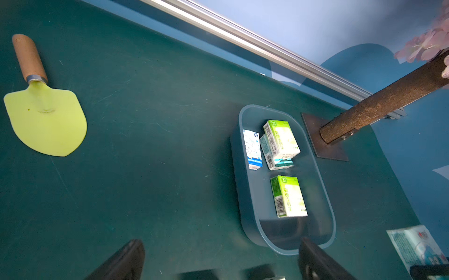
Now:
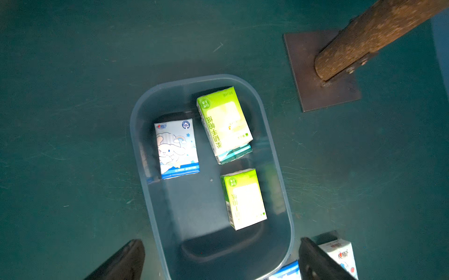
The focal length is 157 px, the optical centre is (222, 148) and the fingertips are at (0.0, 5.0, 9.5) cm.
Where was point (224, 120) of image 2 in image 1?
[285, 136]
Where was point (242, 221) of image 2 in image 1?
[291, 210]
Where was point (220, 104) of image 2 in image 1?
[282, 126]
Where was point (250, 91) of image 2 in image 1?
[298, 126]
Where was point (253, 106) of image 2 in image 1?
[299, 135]
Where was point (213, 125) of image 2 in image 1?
[278, 136]
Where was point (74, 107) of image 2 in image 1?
[184, 105]
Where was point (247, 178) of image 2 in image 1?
[293, 180]
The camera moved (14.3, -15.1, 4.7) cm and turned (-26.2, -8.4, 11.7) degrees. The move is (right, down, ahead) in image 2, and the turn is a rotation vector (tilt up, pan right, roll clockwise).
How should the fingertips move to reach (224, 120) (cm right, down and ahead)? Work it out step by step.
Match in image 1: (285, 136)
Lens distortion: small
Without the rotation = (285, 136) rotated by (26.2, 8.4, -11.7) degrees = (316, 31)
Parallax in x = 316 − 224 = 92 px
Pixels from centre = 316 − 222 = 94 px
Depth = (focal length × move right − pixels from centre × move ahead) ÷ parallax = (157 × 14.3 − 94 × 4.7) ÷ 92 = (2245.1 − 441.8) ÷ 92 = 1803.3 ÷ 92 = 19.6 cm
Right of the camera ≈ 0.3 cm
Down from the camera ≈ -3.2 cm
Offset = (right, down, depth) − fingertips = (0.3, -3.2, 19.6) − (0.0, 5.0, 9.5) = (0.3, -8.2, 10.1) cm
Would closing now pinch that exact spot? no
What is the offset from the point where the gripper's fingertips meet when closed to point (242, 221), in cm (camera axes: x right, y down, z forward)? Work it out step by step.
Match in image 1: (291, 210)
Lens distortion: small
Without the rotation = (291, 210) rotated by (26.2, 8.4, -11.7) degrees = (321, 120)
Parallax in y = 120 − 221 = -101 px
Pixels from centre = 120 − 148 = -28 px
Depth = (focal length × move down − pixels from centre × move ahead) ÷ parallax = (157 × (-15.1) − (-28) × 4.7) ÷ (-101) = (-2370.7 − (-131.6)) ÷ (-101) = -2239.1 ÷ (-101) = 22.2 cm
Right of the camera ≈ 2.8 cm
Down from the camera ≈ 9.6 cm
Offset = (right, down, depth) − fingertips = (2.8, 9.6, 22.2) − (0.0, 5.0, 9.5) = (2.8, 4.6, 12.7) cm
Would closing now pinch that exact spot? no
